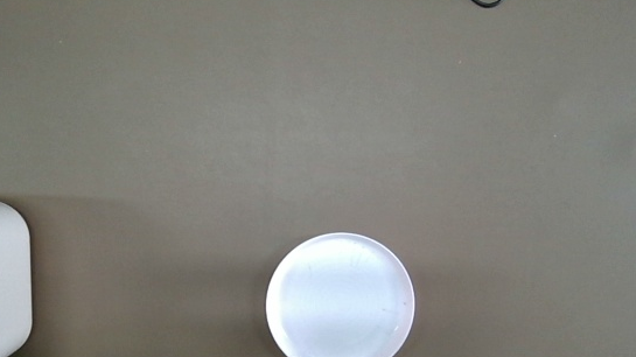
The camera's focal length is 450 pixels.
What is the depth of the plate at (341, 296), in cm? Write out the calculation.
True span ≈ 18.4 cm
Edges: (266, 305), (413, 305)
Apparent span = 413 - 266 = 147 px
Distance = focal length × true span / apparent span = 450 × 18.4 / 147 = 56.3 cm
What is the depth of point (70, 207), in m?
0.568
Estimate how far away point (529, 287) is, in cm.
57.9
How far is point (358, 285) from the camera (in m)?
0.576
